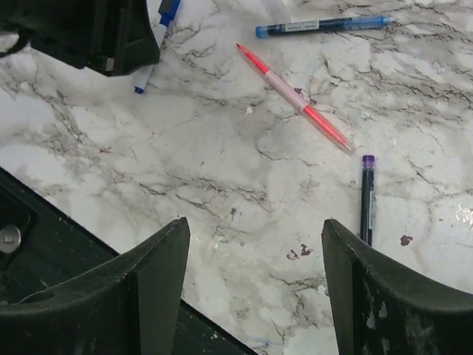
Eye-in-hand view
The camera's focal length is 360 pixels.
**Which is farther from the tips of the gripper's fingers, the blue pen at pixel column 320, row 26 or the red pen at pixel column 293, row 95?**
blue pen

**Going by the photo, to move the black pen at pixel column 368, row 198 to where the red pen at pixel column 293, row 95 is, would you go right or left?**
left

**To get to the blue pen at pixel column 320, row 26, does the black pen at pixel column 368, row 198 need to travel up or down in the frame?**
up

